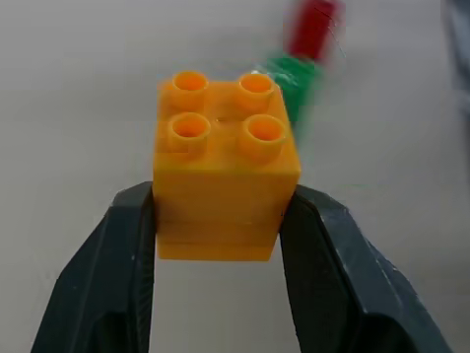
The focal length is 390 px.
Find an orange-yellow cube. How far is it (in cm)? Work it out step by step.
Pixel: (226, 163)
Endpoints: (153, 164), (300, 169)
Apparent size = √((300 - 153)² + (169 - 164)²) = 147 px
Physical size ≈ 3.2 cm
Depth = focal length · physical size / apparent size = 390 · 3.2 / 147 = 8.5 cm
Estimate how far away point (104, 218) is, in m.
0.078
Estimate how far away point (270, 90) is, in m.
0.095
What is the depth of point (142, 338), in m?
0.067
